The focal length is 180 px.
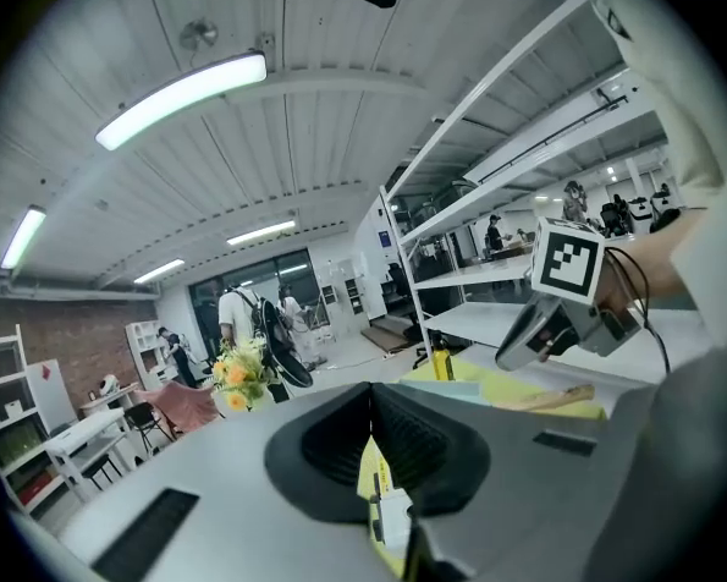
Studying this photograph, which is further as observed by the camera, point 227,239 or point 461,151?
point 227,239

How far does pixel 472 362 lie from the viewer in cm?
153.7

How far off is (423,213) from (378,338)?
2.632 metres

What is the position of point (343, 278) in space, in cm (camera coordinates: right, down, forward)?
(-48.3, -31.8, 452.8)

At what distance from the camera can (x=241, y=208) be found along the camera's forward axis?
8.231ft

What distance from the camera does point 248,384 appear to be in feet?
1.098

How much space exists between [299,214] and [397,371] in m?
3.390

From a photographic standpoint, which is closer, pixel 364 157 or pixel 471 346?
pixel 471 346

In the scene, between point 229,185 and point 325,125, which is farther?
point 229,185

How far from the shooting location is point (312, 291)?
4.737m

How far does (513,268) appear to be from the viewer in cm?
73.1

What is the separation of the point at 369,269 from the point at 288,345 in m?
3.479

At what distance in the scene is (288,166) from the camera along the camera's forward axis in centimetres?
207.6

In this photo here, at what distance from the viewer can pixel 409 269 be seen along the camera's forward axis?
165.6 centimetres

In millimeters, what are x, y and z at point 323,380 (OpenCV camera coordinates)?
(-611, 1360, 2586)

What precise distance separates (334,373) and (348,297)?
2.128 metres

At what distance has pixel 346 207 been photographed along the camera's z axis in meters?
3.901

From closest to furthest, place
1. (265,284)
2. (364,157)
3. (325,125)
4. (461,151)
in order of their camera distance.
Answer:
(461,151) → (325,125) → (364,157) → (265,284)

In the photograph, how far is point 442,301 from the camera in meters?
2.243

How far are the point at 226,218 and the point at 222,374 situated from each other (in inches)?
122.99

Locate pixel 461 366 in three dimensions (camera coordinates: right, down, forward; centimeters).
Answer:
(36.8, 28.3, 61.7)

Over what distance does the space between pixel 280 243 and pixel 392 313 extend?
11.189ft

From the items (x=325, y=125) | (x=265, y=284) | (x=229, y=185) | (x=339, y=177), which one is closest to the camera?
(x=325, y=125)
